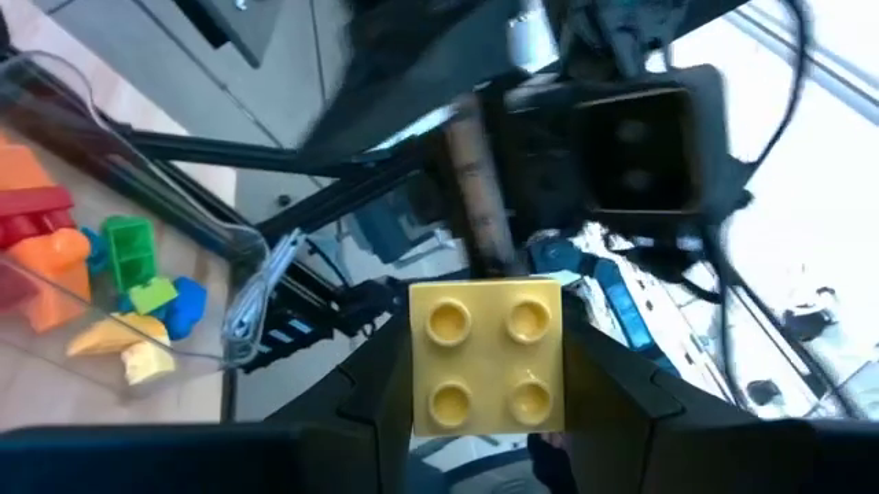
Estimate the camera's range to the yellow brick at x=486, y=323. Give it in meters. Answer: ~0.093 meters
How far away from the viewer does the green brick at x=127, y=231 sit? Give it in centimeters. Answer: ~39.5 centimeters
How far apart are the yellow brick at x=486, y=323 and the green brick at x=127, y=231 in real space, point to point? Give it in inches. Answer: ~16.6 inches
